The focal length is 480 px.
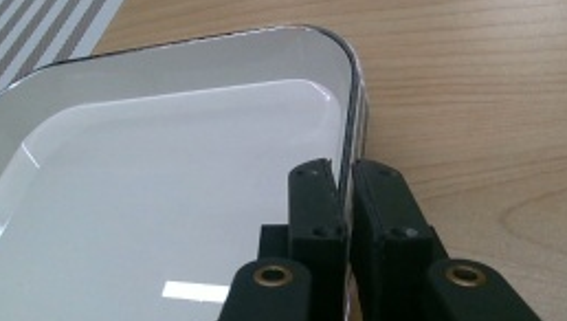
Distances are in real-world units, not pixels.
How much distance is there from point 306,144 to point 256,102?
2.9 centimetres

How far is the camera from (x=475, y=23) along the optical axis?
17.6 centimetres

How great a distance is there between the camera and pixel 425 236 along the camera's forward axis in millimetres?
72

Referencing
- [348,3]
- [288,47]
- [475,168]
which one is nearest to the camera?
[475,168]

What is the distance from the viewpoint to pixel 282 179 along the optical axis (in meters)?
0.152

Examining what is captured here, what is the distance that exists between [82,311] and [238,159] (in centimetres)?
6.7

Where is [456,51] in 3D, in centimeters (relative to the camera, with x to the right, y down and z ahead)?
(6.2, -3.9, 17.0)

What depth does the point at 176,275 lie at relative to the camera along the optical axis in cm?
13.9

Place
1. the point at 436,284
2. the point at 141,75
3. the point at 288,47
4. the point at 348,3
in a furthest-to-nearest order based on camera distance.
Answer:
the point at 348,3 → the point at 141,75 → the point at 288,47 → the point at 436,284

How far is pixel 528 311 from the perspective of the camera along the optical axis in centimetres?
6.0

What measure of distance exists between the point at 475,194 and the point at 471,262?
0.225 ft

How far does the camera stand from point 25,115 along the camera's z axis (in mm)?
199

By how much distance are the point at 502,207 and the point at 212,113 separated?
4.16 inches

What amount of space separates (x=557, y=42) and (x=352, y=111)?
9.4 centimetres

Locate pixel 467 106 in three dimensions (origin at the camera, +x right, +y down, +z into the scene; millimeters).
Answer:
(60, -18, 154)

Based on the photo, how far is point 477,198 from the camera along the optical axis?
133mm

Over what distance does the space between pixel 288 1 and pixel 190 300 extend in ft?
0.491

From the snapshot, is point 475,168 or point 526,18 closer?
point 475,168

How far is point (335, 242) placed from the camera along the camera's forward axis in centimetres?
7.4

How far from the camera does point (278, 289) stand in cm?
6.5

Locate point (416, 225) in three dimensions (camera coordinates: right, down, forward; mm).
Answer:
(21, 10, 75)

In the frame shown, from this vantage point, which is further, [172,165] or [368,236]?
[172,165]

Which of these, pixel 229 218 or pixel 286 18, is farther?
pixel 286 18
